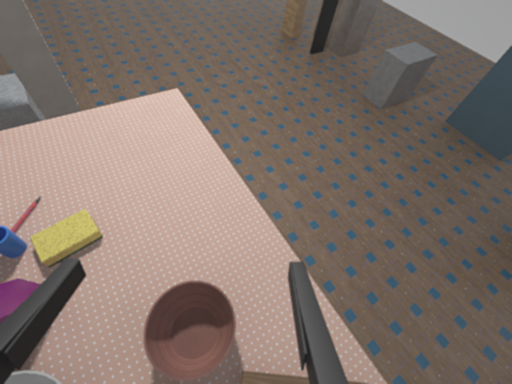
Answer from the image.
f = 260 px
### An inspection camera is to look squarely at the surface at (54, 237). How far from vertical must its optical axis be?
approximately 0 degrees

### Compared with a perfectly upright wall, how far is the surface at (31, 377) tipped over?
approximately 32 degrees

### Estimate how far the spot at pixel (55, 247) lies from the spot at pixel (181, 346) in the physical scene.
approximately 301 mm

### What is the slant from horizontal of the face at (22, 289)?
approximately 57 degrees

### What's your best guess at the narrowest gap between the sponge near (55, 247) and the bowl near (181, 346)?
approximately 205 mm

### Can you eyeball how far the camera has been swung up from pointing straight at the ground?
approximately 35 degrees

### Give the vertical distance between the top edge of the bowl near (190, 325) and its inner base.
approximately 68 mm

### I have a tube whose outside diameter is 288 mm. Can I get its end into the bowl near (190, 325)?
no

